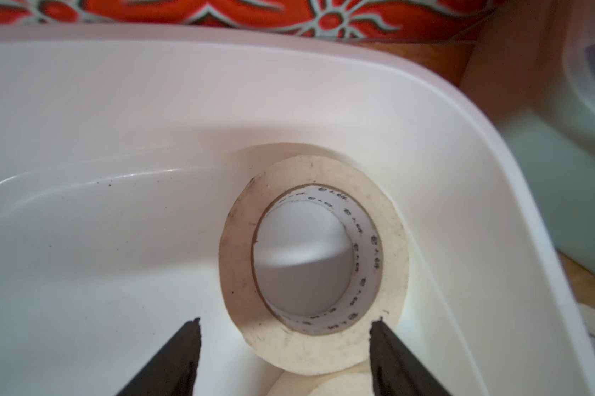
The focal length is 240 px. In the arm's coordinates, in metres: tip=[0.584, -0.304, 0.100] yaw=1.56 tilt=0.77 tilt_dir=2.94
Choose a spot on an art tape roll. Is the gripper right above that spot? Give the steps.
Art tape roll: pixel (309, 344)
Spot straight below the gripper: (269, 316)
Offset right in the picture ≈ 0.022 m
Offset up in the picture ≈ -0.014 m
Picture right, in the arm's axes = (cos(yaw), sin(yaw)) = (cos(1.56), sin(1.56)) = (0.011, 1.000)
Picture up, in the arm's axes = (-sin(yaw), cos(yaw)) = (-1.000, 0.011)
Move = offset right · picture right + offset up · picture up = 0.022 · (0.011, 1.000) + (-0.014) · (-1.000, 0.011) = (0.014, 0.022) m
New position = tip + move = (0.584, -0.304) + (0.014, 0.022) = (0.598, -0.282) m
Length of the move = √(0.014² + 0.022²) = 0.026 m
Lined up (within 0.02 m)? 0.026 ≥ 0.02, so no
